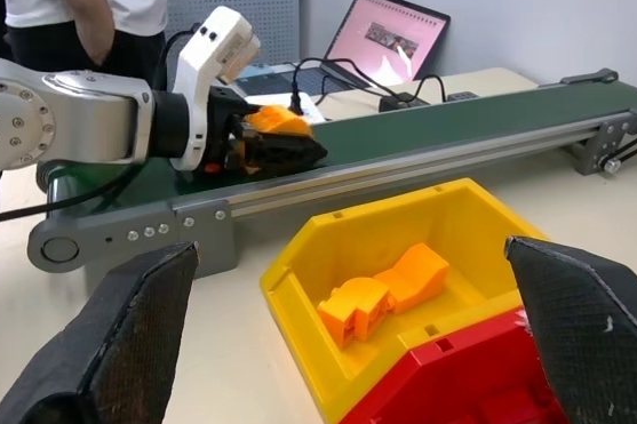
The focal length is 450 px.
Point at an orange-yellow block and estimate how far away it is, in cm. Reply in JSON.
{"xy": [416, 279], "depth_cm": 33.8}
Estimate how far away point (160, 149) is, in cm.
33.2
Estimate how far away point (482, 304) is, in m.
0.247
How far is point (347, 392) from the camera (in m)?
0.238
